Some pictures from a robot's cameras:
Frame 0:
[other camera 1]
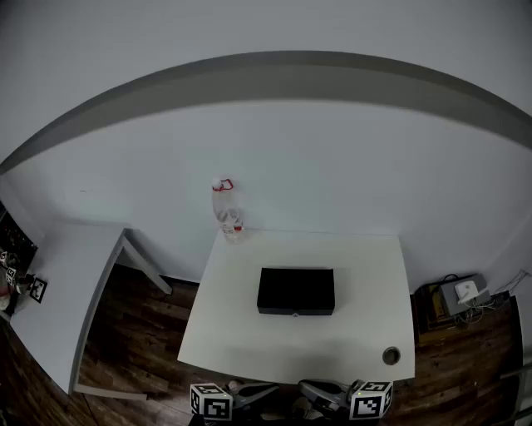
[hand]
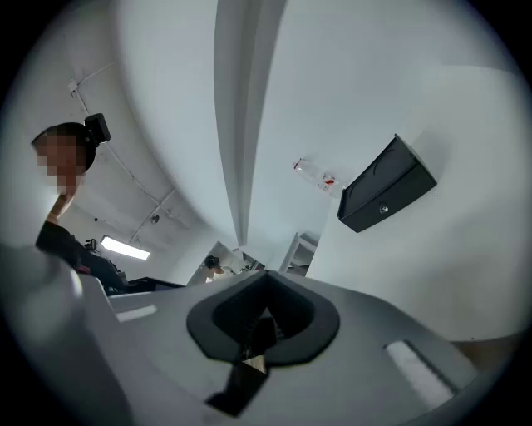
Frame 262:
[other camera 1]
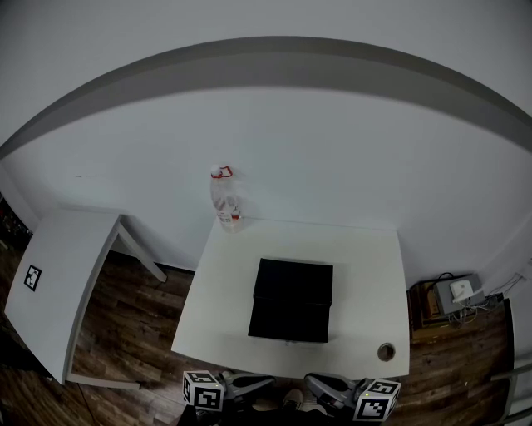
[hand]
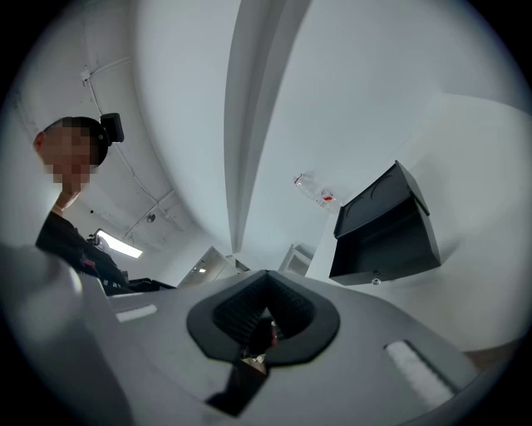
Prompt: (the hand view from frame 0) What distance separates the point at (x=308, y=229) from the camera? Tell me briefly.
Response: The depth is 109.2 centimetres.

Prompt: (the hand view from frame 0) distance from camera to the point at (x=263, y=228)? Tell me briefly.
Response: Around 158.5 centimetres.

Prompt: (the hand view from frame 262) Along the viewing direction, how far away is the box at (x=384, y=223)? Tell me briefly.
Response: 23.3 centimetres.

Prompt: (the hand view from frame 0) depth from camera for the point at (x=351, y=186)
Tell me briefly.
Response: Somewhere near 36.1 centimetres.

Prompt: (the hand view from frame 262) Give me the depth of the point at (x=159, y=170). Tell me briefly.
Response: 146.5 centimetres or so.

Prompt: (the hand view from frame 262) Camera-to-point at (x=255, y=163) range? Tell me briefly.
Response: 79.5 centimetres or so.

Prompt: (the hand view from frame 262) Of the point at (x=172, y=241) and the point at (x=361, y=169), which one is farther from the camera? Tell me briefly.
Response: The point at (x=172, y=241), it's more distant.

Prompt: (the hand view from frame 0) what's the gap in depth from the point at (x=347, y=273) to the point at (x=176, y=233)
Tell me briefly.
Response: By about 228.0 centimetres.

